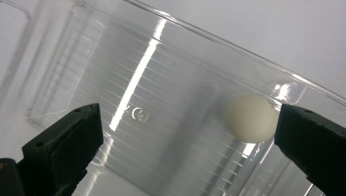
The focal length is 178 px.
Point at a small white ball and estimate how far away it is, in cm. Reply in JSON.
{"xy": [250, 118], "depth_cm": 17.6}
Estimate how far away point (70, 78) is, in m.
0.207
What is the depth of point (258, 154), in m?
0.176
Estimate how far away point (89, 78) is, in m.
0.202
